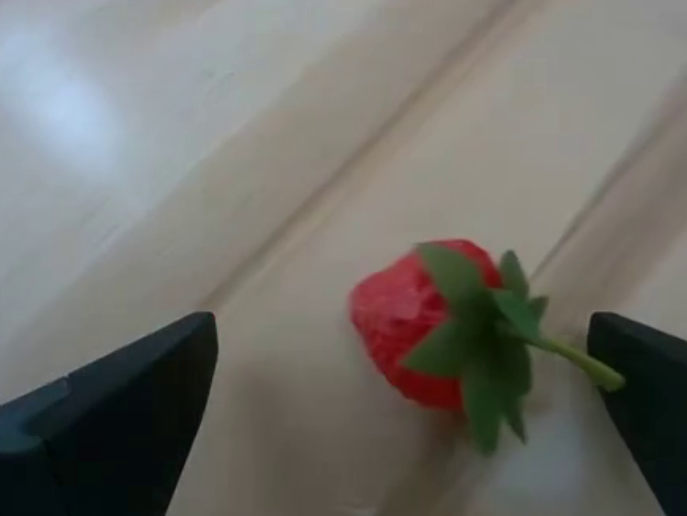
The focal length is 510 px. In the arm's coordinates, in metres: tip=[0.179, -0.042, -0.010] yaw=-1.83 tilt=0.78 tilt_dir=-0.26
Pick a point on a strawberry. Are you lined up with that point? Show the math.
Strawberry: at (445, 313)
Going straight down, the gripper lands at: (405, 335)
Gap right in the image ≈ 0.005 m
Gap up in the image ≈ -0.001 m
Image right, in the arm's axes = (cos(yaw), sin(yaw)) = (cos(-1.83), sin(-1.83)) = (-0.256, -0.967)
Image up, in the arm's axes = (-sin(yaw), cos(yaw)) = (0.967, -0.256)
Move = gap right × image right + gap up × image up = 0.005 × (-0.256, -0.967) + (-0.001) × (0.967, -0.256) = (-0.002, -0.005) m
New position = tip + move = (0.179, -0.042) + (-0.002, -0.005) = (0.177, -0.047) m
Length of the move = √((-0.002)² + (-0.005)²) = 0.005 m
Lined up (within 0.02 m)? 0.005 < 0.02, so yes
